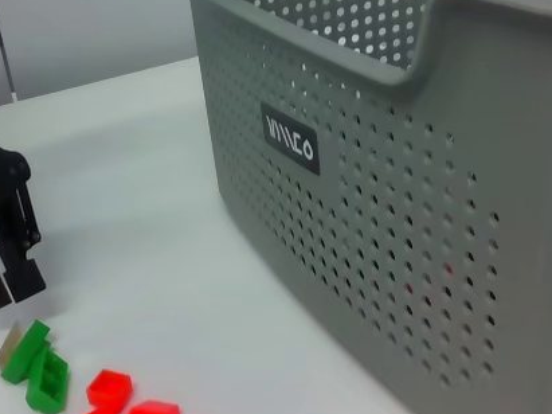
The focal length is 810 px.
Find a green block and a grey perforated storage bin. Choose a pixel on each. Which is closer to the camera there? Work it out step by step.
Green block: at (50, 371), depth ≈ 40.0 cm
Grey perforated storage bin: at (431, 243), depth ≈ 28.8 cm
Comparison: 28.8 < 40.0
Closer to the camera: grey perforated storage bin
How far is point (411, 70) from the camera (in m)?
0.260
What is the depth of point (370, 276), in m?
0.336
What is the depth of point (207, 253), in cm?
48.4
